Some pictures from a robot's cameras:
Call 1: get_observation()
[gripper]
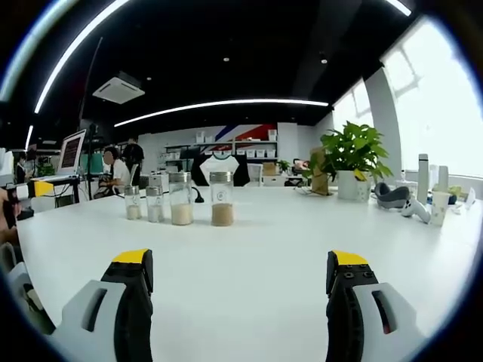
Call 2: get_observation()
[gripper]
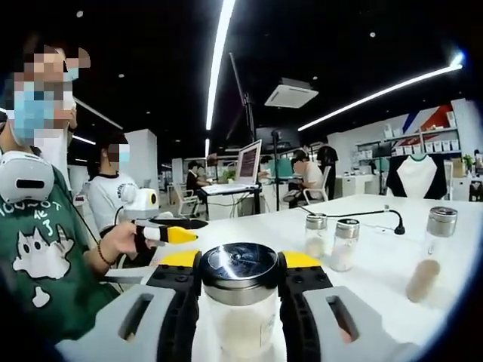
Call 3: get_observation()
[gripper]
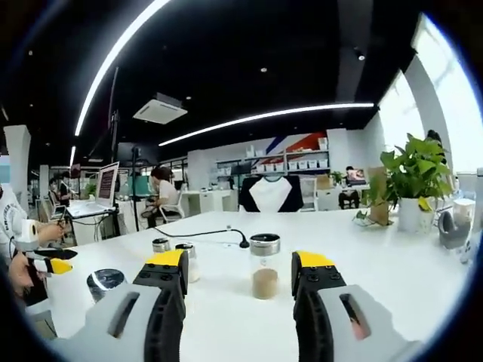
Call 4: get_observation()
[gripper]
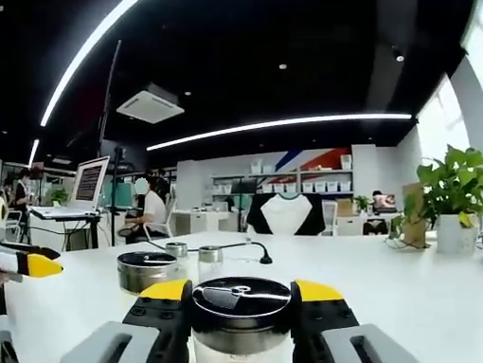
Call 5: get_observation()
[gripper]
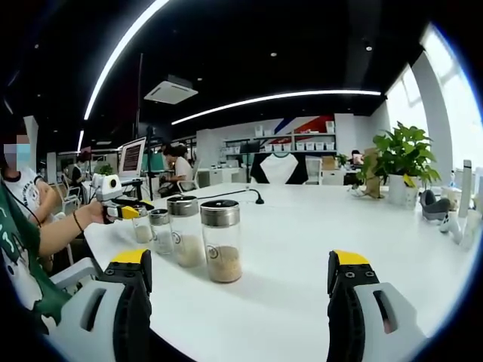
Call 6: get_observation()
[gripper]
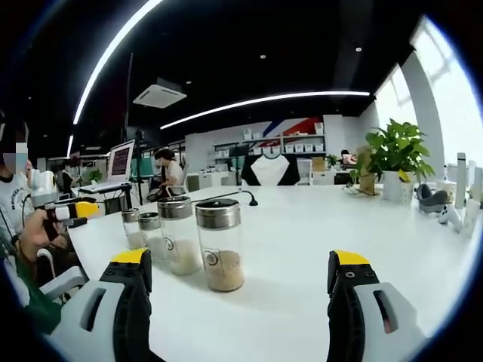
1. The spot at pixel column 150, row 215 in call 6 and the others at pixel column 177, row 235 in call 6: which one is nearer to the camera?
The others at pixel column 177, row 235 in call 6 is closest.
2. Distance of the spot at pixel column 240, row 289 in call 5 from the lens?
Approximately 0.190 m.
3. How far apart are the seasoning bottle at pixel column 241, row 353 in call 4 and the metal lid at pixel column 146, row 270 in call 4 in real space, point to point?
Around 0.091 m, point to point.
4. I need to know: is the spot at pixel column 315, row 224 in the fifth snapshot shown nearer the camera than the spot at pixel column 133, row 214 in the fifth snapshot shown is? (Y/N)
N
